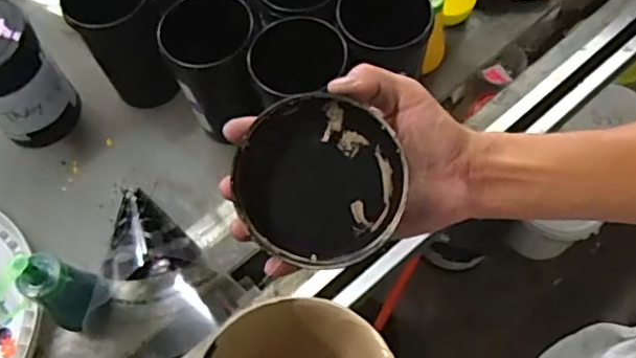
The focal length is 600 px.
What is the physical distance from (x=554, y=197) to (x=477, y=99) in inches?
40.13

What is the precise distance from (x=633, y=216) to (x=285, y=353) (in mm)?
252

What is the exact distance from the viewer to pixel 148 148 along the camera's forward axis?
0.746 meters

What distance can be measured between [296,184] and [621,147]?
0.216 meters

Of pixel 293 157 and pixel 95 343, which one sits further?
pixel 95 343

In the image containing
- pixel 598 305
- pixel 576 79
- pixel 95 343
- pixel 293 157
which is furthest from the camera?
pixel 598 305

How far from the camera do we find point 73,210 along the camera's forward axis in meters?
0.730

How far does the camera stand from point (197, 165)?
0.741m

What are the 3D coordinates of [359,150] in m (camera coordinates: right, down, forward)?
(0.027, -0.019, 0.392)

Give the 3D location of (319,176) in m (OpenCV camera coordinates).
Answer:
(0.001, -0.002, 0.396)

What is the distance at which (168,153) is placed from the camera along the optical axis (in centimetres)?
74.4

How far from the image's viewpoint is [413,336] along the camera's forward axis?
55.59 inches

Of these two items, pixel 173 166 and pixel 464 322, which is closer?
pixel 173 166

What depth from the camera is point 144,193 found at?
28.57 inches

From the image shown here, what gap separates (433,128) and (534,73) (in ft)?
1.423

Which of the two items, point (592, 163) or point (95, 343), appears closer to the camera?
point (592, 163)

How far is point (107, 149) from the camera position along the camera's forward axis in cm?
74.7

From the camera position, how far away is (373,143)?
0.391m

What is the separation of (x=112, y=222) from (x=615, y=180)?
547 millimetres

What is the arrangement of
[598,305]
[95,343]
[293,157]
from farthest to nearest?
[598,305] > [95,343] > [293,157]

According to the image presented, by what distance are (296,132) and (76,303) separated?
14.26 inches

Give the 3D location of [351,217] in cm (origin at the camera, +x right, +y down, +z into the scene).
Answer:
(2.3, 2.5, 40.1)

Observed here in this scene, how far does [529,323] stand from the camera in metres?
1.418
